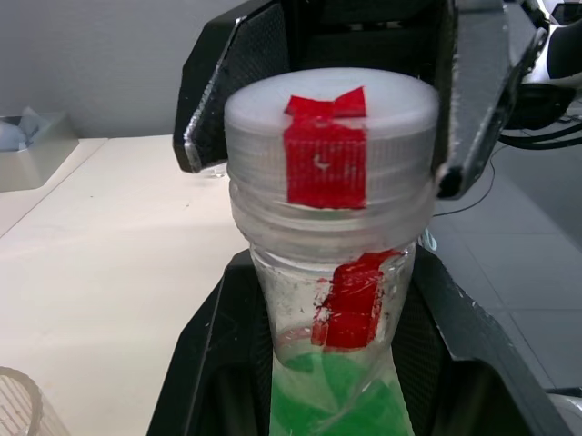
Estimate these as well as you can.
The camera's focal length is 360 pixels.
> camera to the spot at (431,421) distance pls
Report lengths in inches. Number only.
2.4
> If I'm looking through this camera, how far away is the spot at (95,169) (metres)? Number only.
0.518
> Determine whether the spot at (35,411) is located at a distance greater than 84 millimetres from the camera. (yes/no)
yes
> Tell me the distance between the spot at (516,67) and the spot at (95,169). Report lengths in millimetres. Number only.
561
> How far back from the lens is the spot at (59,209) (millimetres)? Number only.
424
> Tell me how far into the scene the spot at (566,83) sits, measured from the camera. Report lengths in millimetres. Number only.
209
